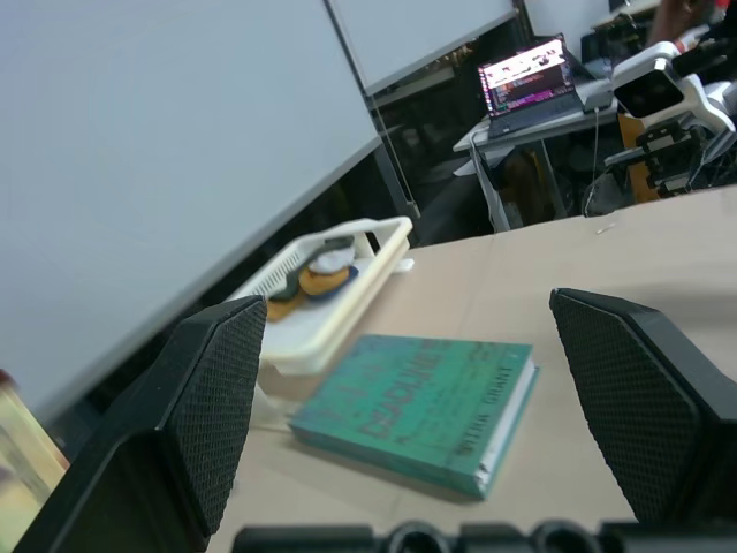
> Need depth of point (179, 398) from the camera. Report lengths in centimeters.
~6.5 centimetres
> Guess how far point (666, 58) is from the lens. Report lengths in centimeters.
~33.1 centimetres
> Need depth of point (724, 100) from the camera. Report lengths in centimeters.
~33.5 centimetres
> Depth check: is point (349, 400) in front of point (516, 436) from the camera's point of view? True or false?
false
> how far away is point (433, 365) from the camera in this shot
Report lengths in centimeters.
~49.0 centimetres
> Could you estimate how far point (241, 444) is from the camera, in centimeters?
~8.8 centimetres
